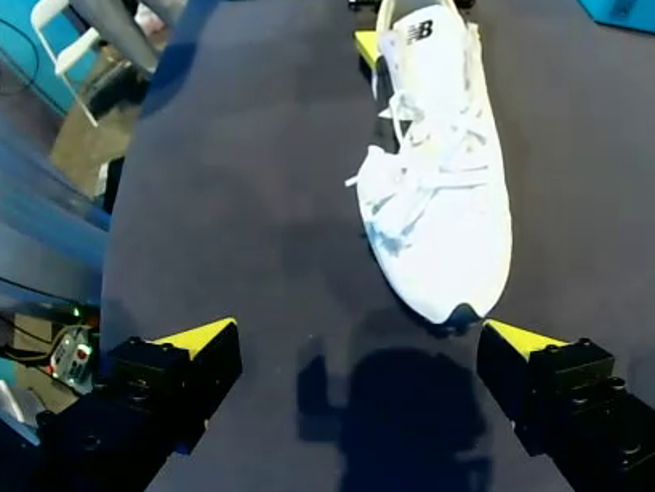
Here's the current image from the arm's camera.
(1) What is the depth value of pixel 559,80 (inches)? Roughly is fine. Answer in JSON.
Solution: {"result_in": 11}
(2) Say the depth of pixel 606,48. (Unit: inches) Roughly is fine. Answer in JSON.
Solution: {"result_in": 10}
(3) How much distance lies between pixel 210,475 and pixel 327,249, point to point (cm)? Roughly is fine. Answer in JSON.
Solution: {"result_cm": 23}
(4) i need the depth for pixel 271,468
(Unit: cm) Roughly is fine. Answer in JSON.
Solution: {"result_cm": 23}
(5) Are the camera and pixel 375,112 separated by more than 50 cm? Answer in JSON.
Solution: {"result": false}
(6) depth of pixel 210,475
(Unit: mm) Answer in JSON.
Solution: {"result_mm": 237}
